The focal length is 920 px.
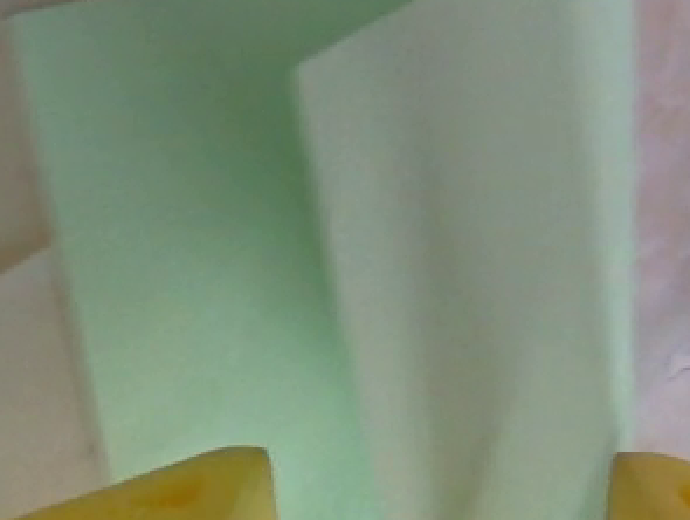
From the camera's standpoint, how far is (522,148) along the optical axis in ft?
0.437

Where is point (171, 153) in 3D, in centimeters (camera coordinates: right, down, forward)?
(-1.7, -1.1, 9.4)

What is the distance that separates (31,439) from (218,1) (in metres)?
0.046

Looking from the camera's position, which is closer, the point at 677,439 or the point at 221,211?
the point at 221,211

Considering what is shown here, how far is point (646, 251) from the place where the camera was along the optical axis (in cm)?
17.5

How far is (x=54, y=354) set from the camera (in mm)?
93

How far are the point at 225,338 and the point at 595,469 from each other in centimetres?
10.8

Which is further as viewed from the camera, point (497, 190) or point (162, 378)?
point (497, 190)

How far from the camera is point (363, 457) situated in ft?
0.428

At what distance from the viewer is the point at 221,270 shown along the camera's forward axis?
10.3 cm

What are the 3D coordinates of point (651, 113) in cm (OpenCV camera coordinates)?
(5.5, -2.6, 15.9)

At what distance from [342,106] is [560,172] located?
0.163ft

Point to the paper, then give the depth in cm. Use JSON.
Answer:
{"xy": [403, 293], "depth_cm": 12.5}

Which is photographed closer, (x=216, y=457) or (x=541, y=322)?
(x=216, y=457)

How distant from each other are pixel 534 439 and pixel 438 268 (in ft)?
0.169

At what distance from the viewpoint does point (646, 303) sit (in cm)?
18.2

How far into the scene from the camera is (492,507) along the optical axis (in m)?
0.160

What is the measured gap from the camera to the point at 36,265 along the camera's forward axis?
0.288 ft
